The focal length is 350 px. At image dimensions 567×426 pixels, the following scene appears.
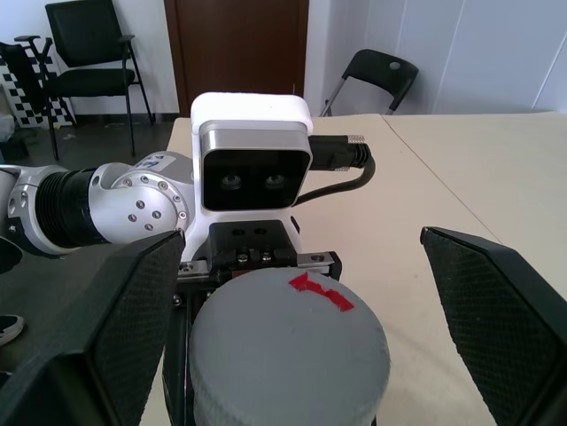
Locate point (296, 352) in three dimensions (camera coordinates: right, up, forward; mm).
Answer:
(4, -31, 77)

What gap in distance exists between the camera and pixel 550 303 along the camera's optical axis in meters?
0.06

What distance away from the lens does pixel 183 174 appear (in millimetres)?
230

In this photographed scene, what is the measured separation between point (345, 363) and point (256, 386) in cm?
2.0

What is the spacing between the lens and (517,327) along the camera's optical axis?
0.06 m

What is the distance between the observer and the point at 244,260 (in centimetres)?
13.7

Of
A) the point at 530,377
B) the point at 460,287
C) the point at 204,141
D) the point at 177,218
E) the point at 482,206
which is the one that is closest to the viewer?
the point at 530,377

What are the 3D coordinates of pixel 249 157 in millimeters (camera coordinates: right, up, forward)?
(-10, 20, 127)

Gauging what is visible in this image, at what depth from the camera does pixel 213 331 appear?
8.3cm

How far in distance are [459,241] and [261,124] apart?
76mm

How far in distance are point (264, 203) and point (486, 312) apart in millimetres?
98

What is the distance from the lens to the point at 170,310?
0.293 ft

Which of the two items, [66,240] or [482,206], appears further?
[482,206]

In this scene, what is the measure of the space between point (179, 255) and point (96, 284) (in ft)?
0.11

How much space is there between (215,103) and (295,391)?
0.324ft

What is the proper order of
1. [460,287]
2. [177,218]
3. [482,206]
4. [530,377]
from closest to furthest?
[530,377] → [460,287] → [177,218] → [482,206]

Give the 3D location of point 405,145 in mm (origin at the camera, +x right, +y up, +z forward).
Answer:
(219, 113, 589)

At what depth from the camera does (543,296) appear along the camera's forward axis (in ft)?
0.21

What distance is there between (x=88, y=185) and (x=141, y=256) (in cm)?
18.6

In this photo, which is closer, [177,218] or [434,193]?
[177,218]

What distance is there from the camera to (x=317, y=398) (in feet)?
0.23

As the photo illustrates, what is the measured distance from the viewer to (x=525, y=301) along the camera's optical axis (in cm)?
6.3

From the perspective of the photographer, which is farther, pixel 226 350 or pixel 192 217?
pixel 192 217
